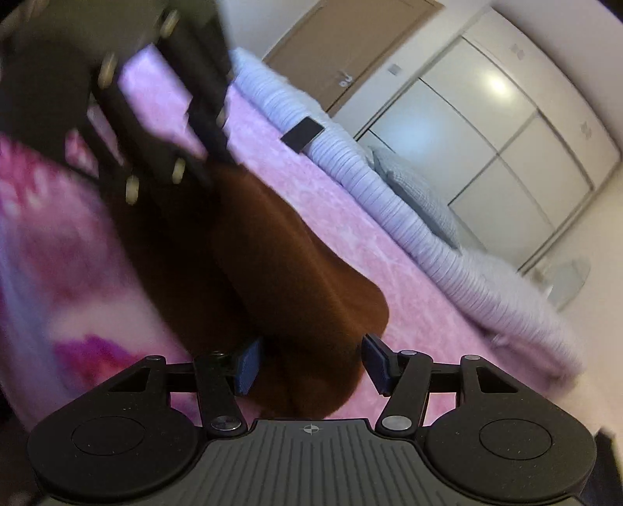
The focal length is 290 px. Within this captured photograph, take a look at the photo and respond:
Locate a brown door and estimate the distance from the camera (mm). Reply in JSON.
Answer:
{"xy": [350, 51], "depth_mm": 1732}

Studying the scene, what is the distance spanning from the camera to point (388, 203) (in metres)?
0.76

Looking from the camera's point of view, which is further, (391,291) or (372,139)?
(372,139)

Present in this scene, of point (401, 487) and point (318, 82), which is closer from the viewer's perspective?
point (401, 487)

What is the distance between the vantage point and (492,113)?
163.9cm

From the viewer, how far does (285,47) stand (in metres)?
1.76

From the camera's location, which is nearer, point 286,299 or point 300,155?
point 286,299

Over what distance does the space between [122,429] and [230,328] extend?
0.394 ft

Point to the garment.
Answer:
(280, 265)

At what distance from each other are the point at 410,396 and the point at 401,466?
27 mm

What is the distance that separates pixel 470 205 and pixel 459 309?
4.984 feet

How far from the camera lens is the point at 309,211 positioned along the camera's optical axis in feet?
1.60

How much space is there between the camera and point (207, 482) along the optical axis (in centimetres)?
3.9

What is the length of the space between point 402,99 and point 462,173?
0.73 m

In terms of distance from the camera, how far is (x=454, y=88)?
1.71 meters

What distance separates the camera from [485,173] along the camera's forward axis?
5.836ft

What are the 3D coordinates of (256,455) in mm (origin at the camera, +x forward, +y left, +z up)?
(47, 11, -36)

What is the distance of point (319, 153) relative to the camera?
0.81 meters

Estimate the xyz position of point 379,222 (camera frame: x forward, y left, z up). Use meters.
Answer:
(0.775, -0.176, 0.135)
